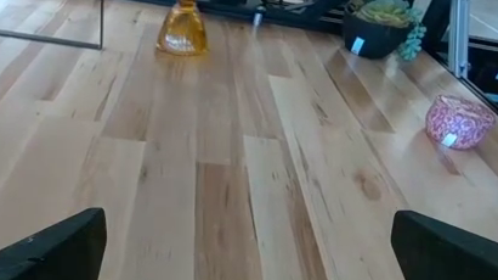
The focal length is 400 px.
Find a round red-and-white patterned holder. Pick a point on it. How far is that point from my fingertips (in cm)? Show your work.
Where the fingertips would meet: at (251, 236), depth ≈ 11.0 cm
Round red-and-white patterned holder: at (459, 119), depth ≈ 41.1 cm
Ahead = object depth − fingertip depth = 41.1 − 11.0 = 30.1 cm
Right of the fingertips ≈ 24.7 cm
Down from the fingertips ≈ -6.9 cm
Total distance = √(ahead² + right² + down²) = √(30.1² + 24.7² + (-6.9)²) = 39.5 cm
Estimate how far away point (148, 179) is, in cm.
30.7
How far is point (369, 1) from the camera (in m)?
0.590
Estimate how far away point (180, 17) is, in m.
0.487
